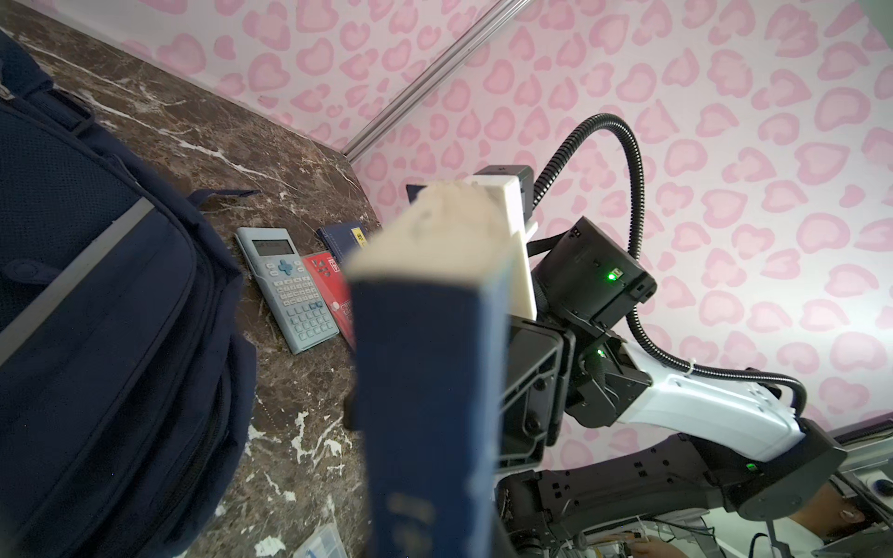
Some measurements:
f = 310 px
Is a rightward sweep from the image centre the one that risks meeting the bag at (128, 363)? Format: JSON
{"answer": "no"}
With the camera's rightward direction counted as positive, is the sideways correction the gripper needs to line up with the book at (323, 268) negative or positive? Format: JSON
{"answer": "negative"}
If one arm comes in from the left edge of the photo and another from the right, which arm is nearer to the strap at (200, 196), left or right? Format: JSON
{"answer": "left"}
